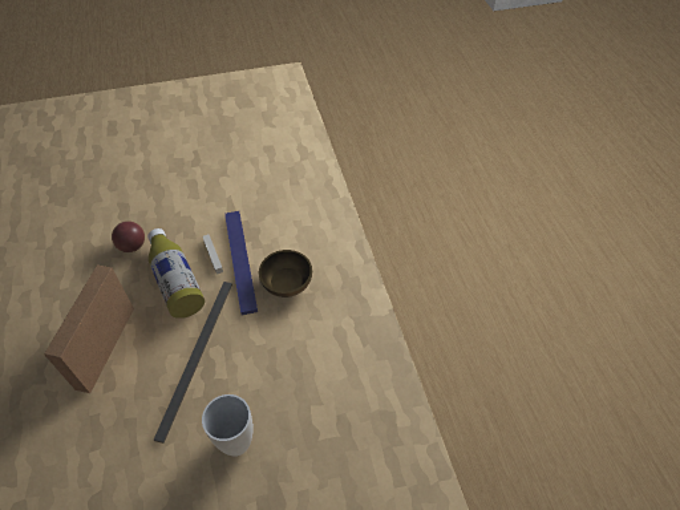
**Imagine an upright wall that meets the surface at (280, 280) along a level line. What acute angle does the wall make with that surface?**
90 degrees

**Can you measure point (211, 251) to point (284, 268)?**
13.7 centimeters

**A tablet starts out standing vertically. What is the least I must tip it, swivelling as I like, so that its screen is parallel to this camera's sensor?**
53 degrees

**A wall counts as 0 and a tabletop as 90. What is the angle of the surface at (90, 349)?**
0 degrees

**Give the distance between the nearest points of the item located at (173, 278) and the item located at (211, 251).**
4.0 centimeters

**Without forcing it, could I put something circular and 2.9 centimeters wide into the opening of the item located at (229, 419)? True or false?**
True

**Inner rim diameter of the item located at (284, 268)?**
8.4 centimeters

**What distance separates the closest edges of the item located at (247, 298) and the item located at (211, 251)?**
1.9 centimeters

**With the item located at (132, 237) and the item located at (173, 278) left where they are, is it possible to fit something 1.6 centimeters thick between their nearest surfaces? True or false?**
False

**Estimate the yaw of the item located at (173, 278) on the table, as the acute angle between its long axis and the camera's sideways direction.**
62 degrees

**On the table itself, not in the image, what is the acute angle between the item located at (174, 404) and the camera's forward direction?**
13 degrees

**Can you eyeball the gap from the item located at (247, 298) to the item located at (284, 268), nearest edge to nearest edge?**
2.0 centimeters

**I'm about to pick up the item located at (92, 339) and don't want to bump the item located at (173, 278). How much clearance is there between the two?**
5.1 centimeters

